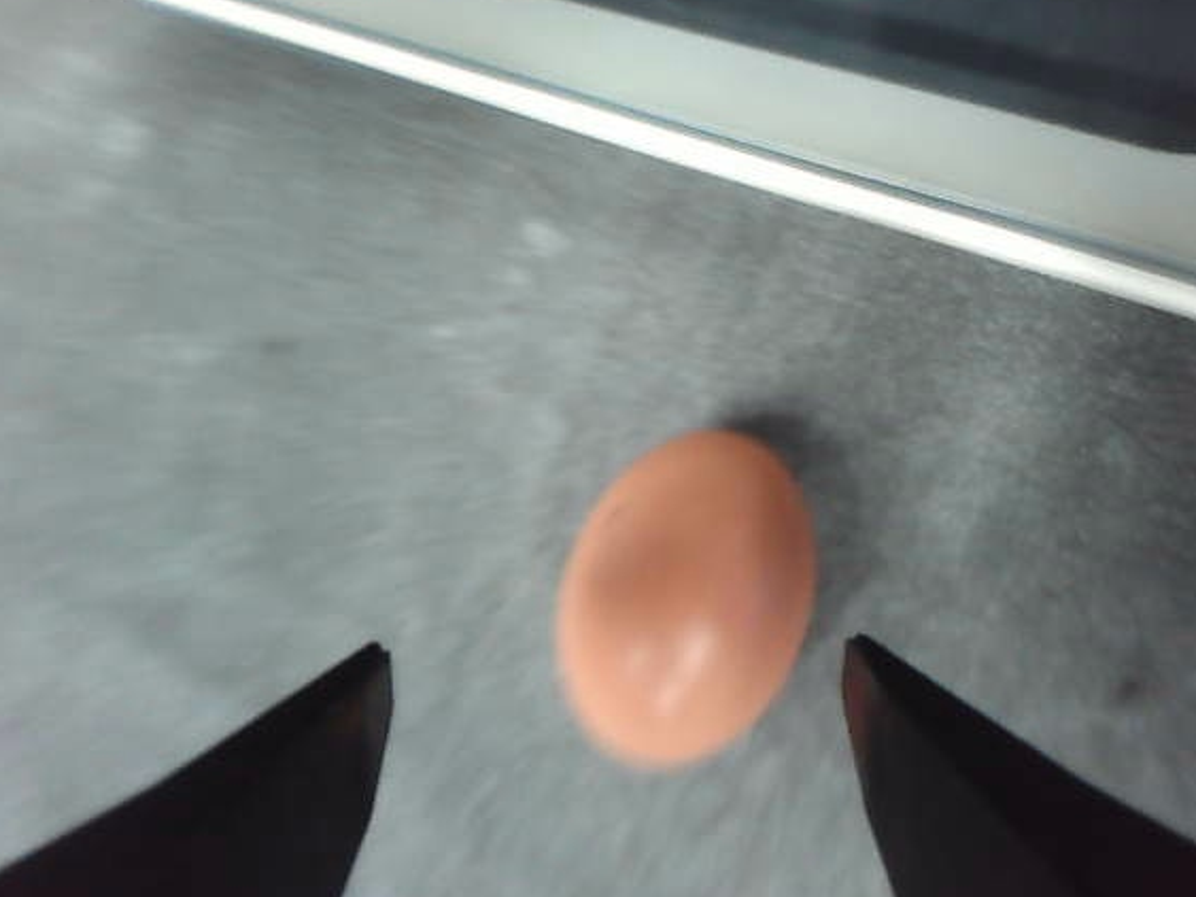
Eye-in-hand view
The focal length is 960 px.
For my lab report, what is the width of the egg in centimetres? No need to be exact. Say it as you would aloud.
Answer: four centimetres
